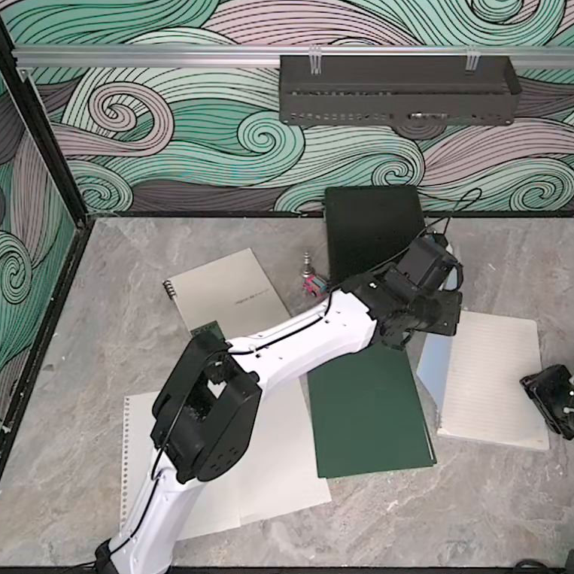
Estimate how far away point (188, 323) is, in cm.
105.4
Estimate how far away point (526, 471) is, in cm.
87.1
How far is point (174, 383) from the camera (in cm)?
55.3
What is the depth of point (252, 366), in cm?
53.6
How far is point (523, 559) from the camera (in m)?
0.784
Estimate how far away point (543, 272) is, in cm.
113.7
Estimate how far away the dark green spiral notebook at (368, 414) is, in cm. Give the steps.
Endpoints: (313, 421), (423, 408)
Real span ≈ 19.0 cm
Apparent span = √((423 - 313)² + (421 - 408)²) = 111 px
Focal length ≈ 550 px
Distance from the camera = focal length × real span / apparent span = 550 × 19.0 / 111 = 94.1 cm
